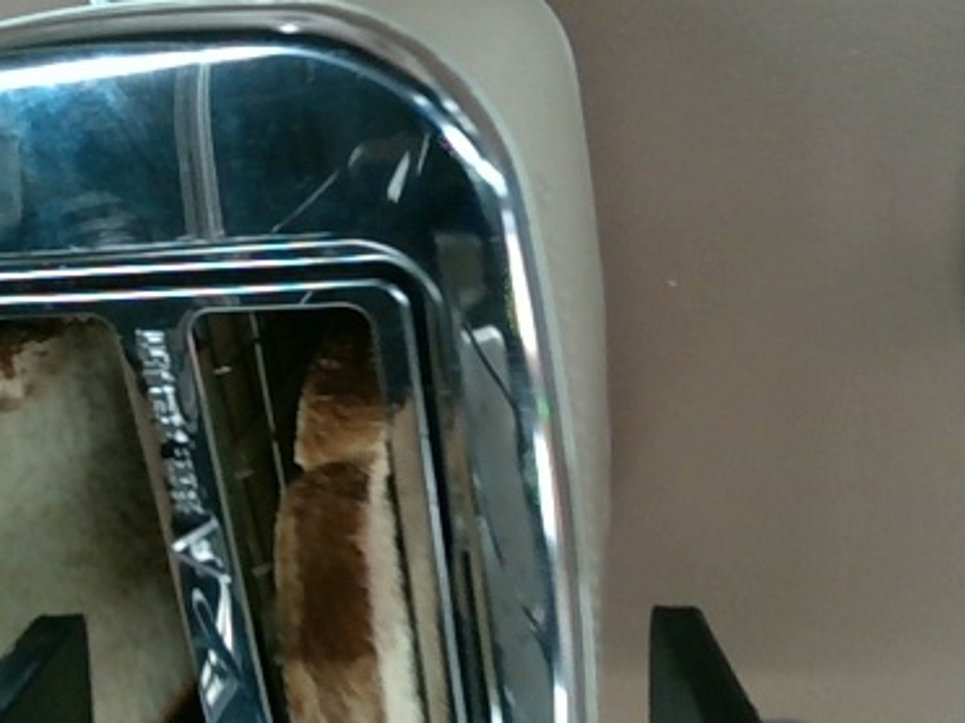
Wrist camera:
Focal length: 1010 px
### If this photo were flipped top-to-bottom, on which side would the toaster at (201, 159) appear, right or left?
left

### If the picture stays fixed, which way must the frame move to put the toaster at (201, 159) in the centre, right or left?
left

